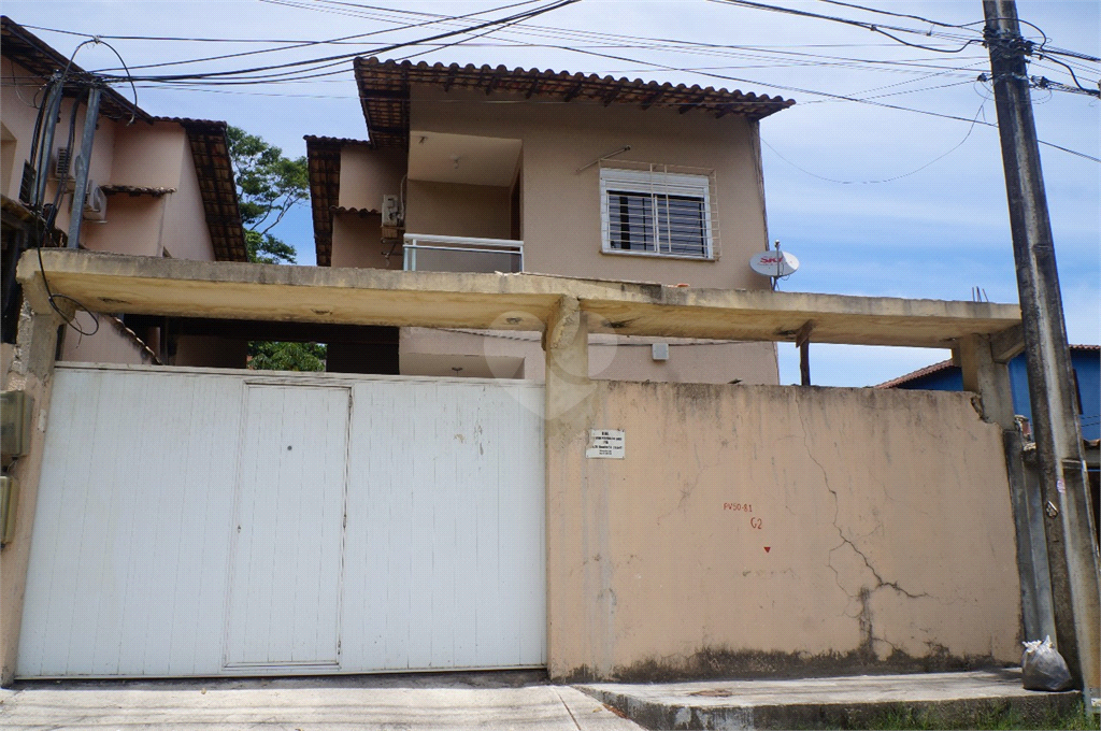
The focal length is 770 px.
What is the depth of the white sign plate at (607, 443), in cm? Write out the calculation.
Edge pixels: (586, 449), (624, 449)
Actual size ≈ 30.4 cm
Size in the image = 624 - 586 = 38 px
Distance = focal length · actual size / size in the image = 770 · 30.4 / 38 = 616.0 cm
